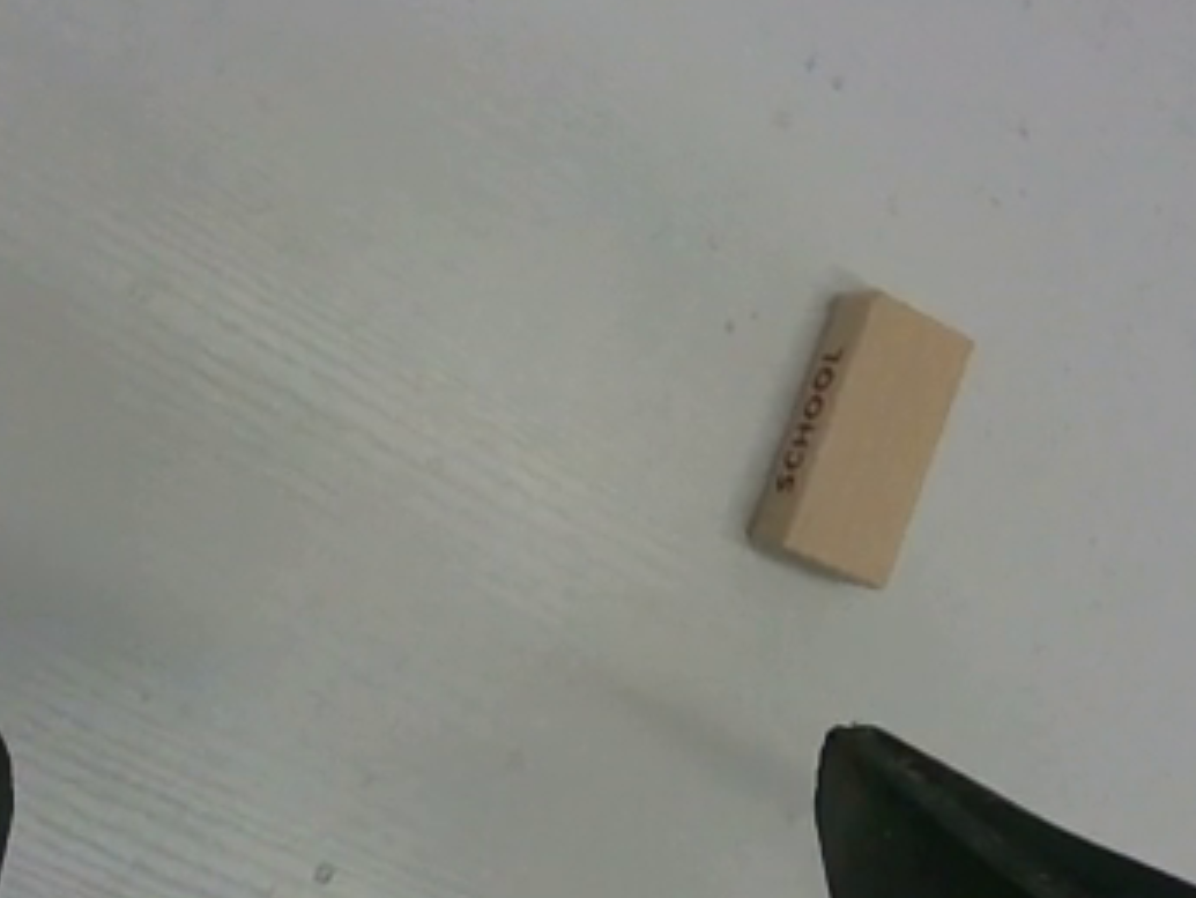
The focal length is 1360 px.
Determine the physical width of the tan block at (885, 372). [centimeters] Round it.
3 centimetres.
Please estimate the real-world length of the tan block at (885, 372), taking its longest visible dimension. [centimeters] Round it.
6 centimetres.
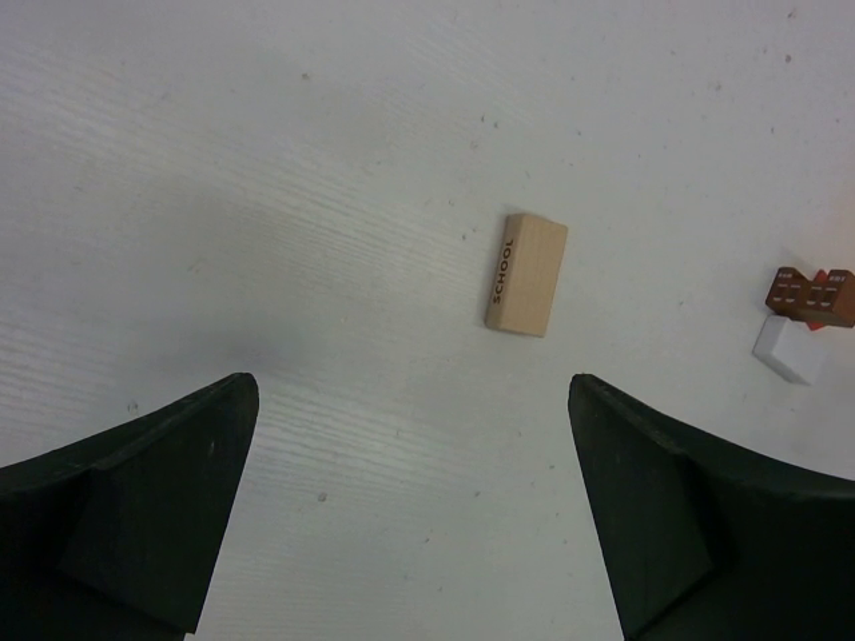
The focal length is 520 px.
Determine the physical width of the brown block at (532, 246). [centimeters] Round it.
3 centimetres.
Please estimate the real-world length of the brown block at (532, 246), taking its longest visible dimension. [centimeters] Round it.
6 centimetres.
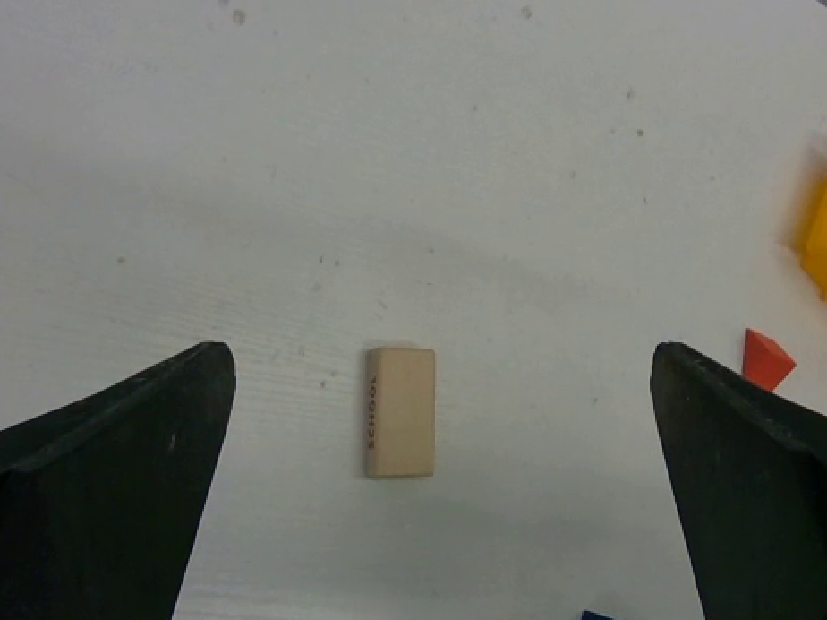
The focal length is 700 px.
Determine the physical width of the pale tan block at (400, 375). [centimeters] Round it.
3 centimetres.
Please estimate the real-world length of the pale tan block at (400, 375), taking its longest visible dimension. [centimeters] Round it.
6 centimetres.
